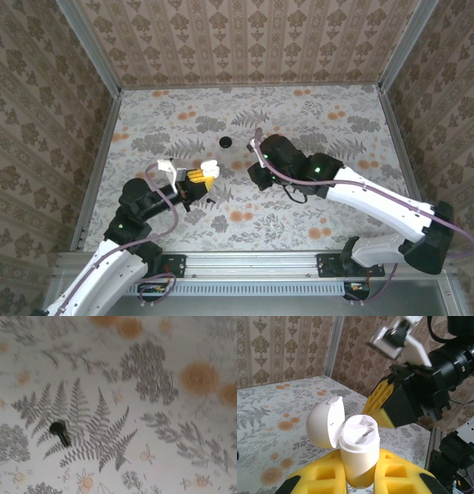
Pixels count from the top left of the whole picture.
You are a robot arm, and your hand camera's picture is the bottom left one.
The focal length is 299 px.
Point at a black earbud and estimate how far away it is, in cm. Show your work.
Position in the image: (60, 431)
Endpoints: (55, 420), (62, 444)
Size in pixels = √((62 - 55)² + (444 - 420)²) = 25 px
Actual size ≈ 2.9 cm
Distance = focal length · actual size / size in pixels = 299 · 2.9 / 25 = 34.7 cm
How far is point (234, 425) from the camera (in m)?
0.311
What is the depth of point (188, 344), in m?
0.346
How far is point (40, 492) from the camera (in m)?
0.328
